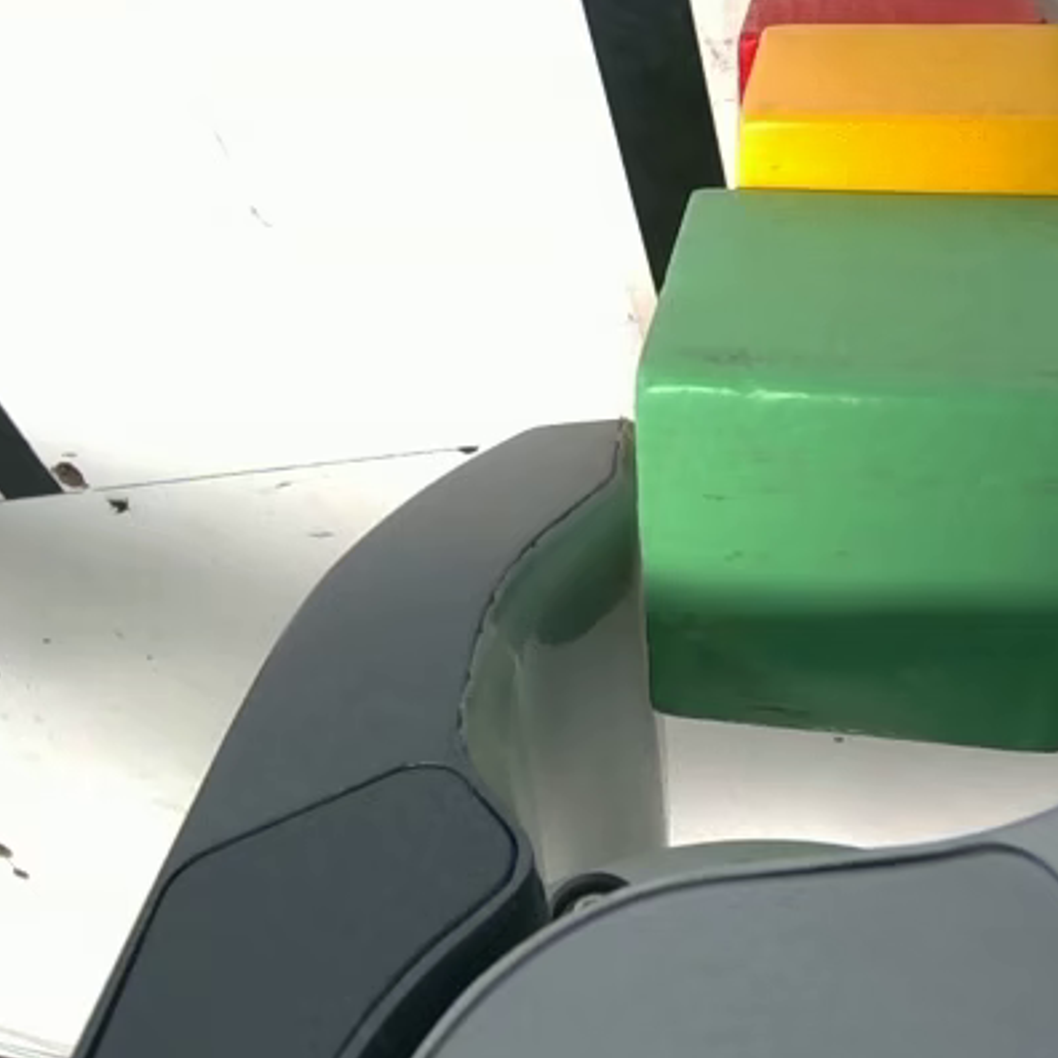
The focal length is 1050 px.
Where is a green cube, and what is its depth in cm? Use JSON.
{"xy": [901, 394], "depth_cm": 8.1}
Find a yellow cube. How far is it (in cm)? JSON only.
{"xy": [1003, 110], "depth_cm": 10.2}
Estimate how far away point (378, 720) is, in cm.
8.0
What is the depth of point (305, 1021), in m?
0.061
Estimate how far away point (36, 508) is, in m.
0.278
